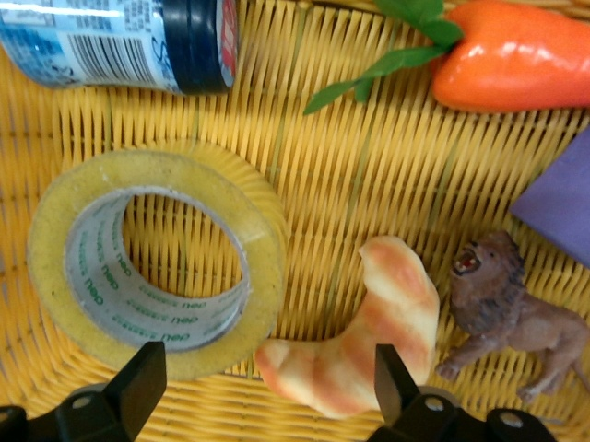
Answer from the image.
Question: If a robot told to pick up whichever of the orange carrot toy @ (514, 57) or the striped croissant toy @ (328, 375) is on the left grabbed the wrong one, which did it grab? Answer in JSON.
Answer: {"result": "the orange carrot toy"}

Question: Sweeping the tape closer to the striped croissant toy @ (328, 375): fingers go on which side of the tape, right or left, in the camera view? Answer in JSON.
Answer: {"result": "left"}

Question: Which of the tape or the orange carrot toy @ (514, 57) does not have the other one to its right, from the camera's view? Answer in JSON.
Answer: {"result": "the orange carrot toy"}

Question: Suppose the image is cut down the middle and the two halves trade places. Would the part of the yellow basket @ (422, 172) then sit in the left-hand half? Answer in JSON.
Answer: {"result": "yes"}

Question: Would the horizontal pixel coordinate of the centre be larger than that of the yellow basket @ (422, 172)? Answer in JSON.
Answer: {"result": "no"}

